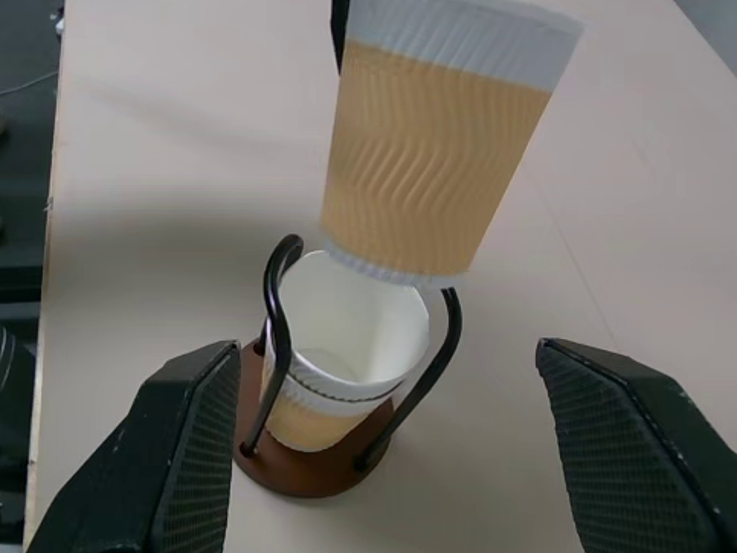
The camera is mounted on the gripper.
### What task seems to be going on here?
Stacking paper cups in a holder

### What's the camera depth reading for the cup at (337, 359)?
13.3 in

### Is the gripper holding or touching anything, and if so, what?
The gripper's jaws look open, with nothing gripped between them.

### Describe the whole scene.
A white paper cup with a tan sleeve sits in a holder with a round brown base and black wire arms, on a pale tabletop. A second, similar cup is tilted above it, partly cut off by the top of the photo. Two dark, ridged gripper fingers reach in from the lower left and lower right.

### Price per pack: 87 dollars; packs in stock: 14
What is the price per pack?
The price per pack is 87 dollars.

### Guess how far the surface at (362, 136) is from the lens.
7.4 in

